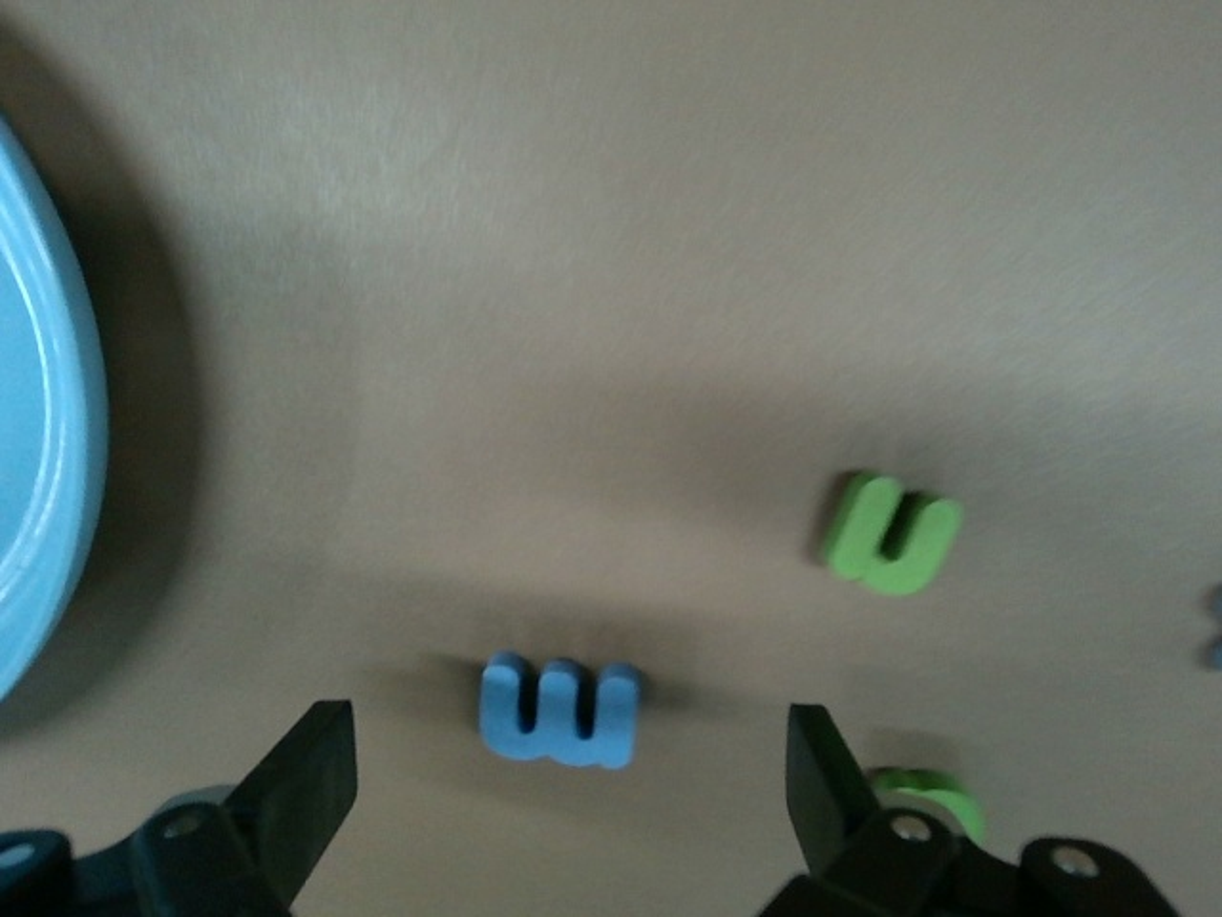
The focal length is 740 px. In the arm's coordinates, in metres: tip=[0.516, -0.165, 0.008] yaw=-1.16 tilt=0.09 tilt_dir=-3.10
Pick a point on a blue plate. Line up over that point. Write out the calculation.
Blue plate: pixel (52, 383)
Where the gripper would land: (575, 720)
Error right in the picture ≈ -0.098 m
Error up in the picture ≈ 0.083 m
Picture right, in the arm's axes = (cos(yaw), sin(yaw)) = (cos(-1.16), sin(-1.16)) = (0.399, -0.917)
Picture up, in the arm's axes = (-sin(yaw), cos(yaw)) = (0.917, 0.399)
Move = error right × picture right + error up × picture up = -0.098 × (0.399, -0.917) + 0.083 × (0.917, 0.399) = (0.037, 0.123) m
Target = tip + move = (0.516, -0.165) + (0.037, 0.123) = (0.553, -0.042) m
Length of the move = √(0.037² + 0.123²) = 0.128 m
Lined up already (within 0.02 m)? 0.128 ≥ 0.02, so no
